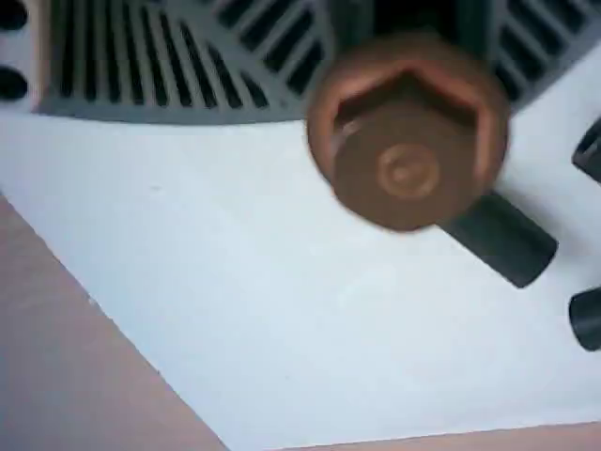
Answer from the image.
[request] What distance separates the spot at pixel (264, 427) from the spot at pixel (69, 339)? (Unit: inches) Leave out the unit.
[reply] 3.7
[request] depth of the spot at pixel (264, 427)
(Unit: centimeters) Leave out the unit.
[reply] 19.2
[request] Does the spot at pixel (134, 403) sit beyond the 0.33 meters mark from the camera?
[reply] no
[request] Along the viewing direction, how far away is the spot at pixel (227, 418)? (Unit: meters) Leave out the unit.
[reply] 0.191
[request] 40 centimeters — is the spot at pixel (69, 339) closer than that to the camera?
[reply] yes
